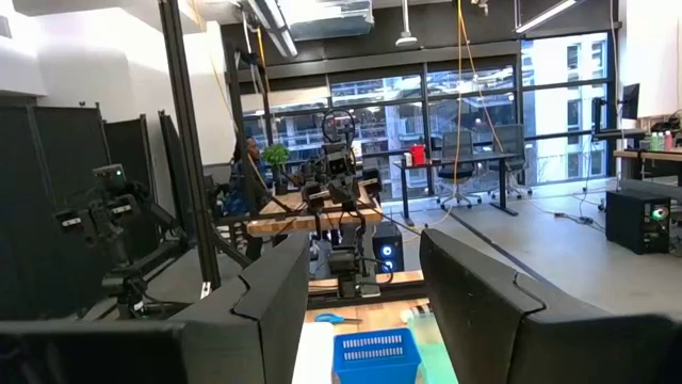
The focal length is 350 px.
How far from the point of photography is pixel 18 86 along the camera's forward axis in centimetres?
357.6

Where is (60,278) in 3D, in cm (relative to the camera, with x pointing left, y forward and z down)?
(225.7, 277.9, 72.2)

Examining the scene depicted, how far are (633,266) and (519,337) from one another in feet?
11.82

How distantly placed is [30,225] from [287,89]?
10.639ft

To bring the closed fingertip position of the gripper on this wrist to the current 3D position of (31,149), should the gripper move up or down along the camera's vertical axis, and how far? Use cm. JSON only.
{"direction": "up", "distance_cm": 33.2}

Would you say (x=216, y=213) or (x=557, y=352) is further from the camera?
(x=216, y=213)

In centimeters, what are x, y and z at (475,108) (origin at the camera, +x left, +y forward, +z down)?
(-190.5, 483.8, -113.6)

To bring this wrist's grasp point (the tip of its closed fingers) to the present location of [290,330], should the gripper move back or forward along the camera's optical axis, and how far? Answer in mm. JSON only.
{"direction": "back", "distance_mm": 29}

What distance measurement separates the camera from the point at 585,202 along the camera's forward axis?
428.1 cm

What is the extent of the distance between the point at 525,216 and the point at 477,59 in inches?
87.28

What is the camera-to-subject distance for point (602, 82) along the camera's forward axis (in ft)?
15.51

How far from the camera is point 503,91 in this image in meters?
4.81

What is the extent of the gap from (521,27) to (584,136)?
175.2 cm

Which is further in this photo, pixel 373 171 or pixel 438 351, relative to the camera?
pixel 373 171

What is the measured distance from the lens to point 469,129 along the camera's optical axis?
484.9 centimetres

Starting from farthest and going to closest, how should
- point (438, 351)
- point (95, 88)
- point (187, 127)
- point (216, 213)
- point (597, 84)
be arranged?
point (597, 84) > point (95, 88) > point (216, 213) > point (187, 127) > point (438, 351)

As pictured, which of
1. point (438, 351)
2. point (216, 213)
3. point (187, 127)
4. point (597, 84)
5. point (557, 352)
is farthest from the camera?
point (597, 84)

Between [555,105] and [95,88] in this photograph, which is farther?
[555,105]

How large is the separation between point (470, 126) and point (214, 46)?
11.793 feet

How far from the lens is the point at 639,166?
3.28m

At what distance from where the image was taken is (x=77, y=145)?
121.06 inches

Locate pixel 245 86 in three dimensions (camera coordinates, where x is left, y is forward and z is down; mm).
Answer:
(1278, 4732, -1400)

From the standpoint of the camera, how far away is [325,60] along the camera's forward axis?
15.747ft

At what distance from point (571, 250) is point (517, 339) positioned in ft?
12.44

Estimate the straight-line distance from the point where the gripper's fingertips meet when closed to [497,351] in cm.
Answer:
4.7

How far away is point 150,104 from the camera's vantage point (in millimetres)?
4159

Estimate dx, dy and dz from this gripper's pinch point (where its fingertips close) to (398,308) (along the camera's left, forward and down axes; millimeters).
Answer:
(-139, 778, 286)
